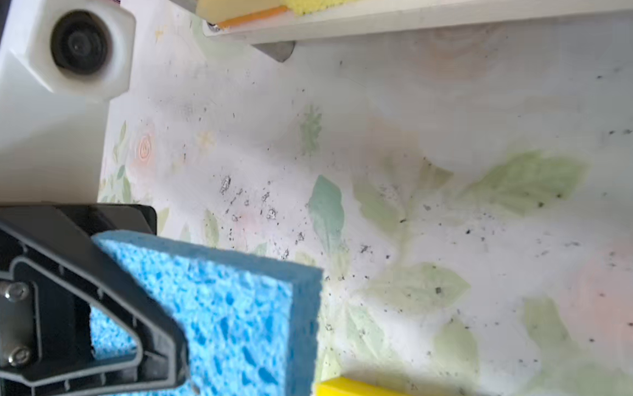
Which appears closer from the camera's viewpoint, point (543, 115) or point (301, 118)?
point (543, 115)

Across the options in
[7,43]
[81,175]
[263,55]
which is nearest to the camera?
[7,43]

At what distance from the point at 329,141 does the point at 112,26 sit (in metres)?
0.166

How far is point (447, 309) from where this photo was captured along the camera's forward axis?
209 millimetres

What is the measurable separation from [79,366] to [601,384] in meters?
0.207

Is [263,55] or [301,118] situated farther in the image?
[263,55]

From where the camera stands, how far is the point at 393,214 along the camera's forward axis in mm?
236

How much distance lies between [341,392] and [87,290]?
0.537ft

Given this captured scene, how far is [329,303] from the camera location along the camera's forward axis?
257 mm

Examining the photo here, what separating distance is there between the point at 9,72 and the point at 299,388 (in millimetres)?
132

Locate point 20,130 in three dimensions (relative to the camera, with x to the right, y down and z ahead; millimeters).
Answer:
(-107, -23, 123)

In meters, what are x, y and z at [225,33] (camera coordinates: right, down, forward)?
(-0.063, -0.101, 0.255)

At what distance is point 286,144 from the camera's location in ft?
0.987

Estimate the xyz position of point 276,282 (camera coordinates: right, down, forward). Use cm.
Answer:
(-0.9, 1.7, 7.8)

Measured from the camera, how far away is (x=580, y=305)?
0.579 ft

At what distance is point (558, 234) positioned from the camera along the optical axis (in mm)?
185

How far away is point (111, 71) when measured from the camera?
135 mm

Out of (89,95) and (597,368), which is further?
(597,368)

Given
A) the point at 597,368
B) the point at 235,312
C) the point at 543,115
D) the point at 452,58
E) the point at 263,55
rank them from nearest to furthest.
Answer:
the point at 235,312
the point at 597,368
the point at 543,115
the point at 452,58
the point at 263,55

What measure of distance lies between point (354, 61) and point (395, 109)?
0.156 ft

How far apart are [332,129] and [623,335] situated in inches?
7.36

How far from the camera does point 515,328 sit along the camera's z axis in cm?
18.9

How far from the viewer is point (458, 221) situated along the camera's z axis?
0.697 feet
